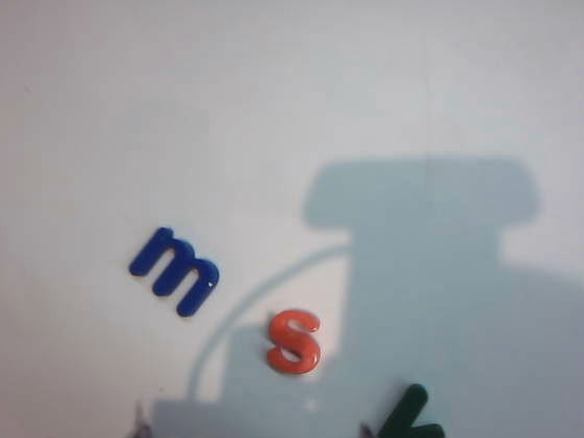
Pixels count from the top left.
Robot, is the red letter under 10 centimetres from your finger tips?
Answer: Yes
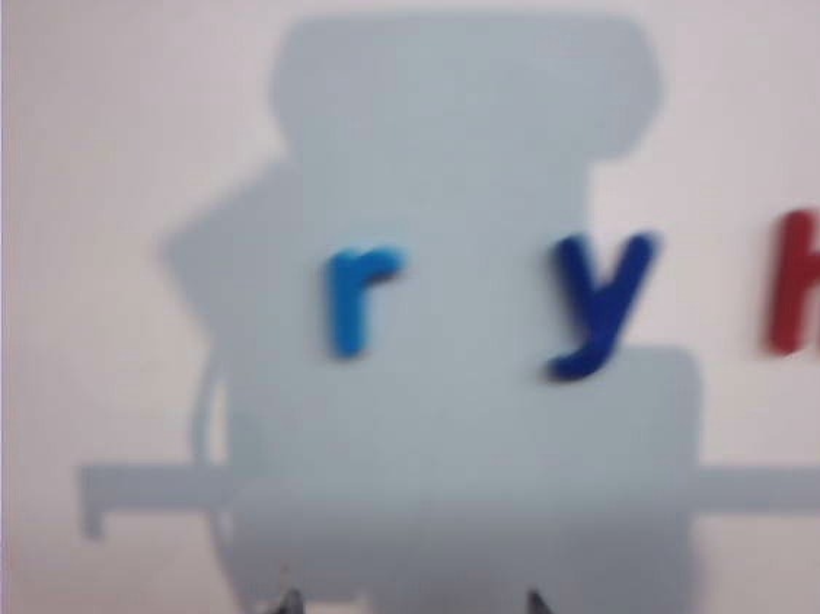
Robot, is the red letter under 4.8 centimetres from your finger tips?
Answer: No
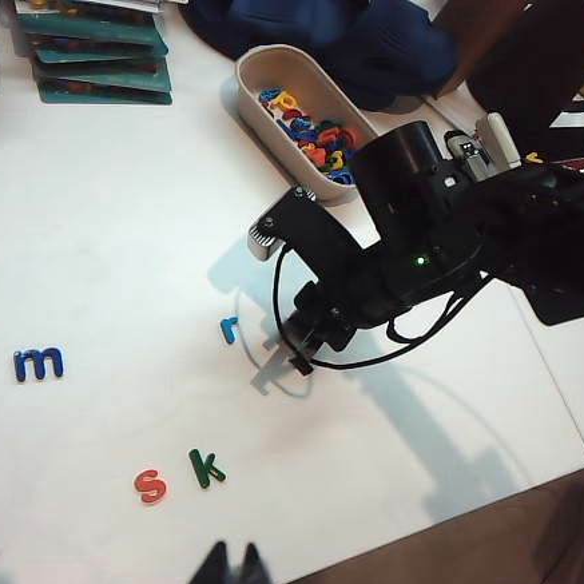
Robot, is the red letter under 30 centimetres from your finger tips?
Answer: No
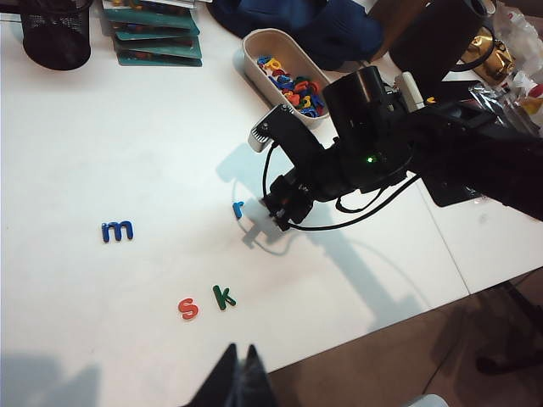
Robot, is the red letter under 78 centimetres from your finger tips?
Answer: Yes
